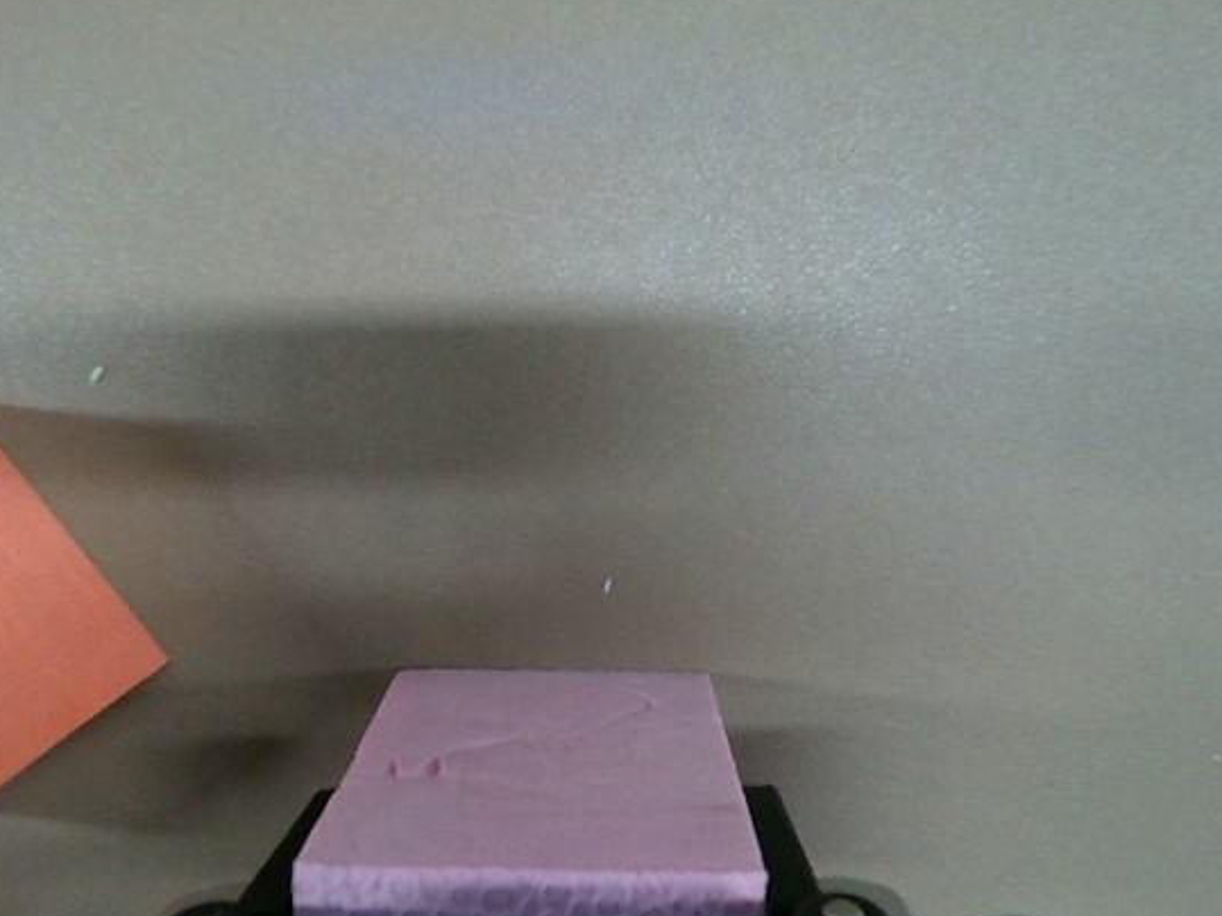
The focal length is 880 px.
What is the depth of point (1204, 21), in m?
0.148
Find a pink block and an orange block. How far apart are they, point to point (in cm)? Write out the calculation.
Pink block: at (527, 862), depth: about 11.0 cm
Orange block: at (7, 640), depth: about 14.1 cm
Gap in the image plane: about 9.0 cm
Depth gap = 14.1 - 11.0 = 3.1 cm
Straight-line distance = sqrt(gap in the image plane^2 + depth gap^2) = sqrt(9.0^2 + 3.1^2) = 9.5 cm
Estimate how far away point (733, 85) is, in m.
0.150
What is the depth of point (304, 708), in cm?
17.2
